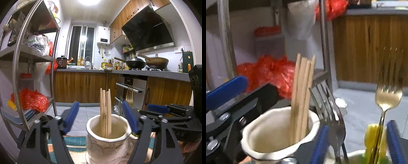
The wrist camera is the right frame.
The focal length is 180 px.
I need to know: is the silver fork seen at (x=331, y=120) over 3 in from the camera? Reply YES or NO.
YES
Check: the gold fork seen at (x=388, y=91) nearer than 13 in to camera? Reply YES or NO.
YES
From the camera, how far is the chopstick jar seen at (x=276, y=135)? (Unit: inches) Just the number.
8.0
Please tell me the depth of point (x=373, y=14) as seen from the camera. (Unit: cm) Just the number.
137.6
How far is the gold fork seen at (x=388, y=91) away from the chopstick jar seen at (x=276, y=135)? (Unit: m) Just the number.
0.136
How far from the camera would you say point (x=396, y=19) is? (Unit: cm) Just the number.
127.1
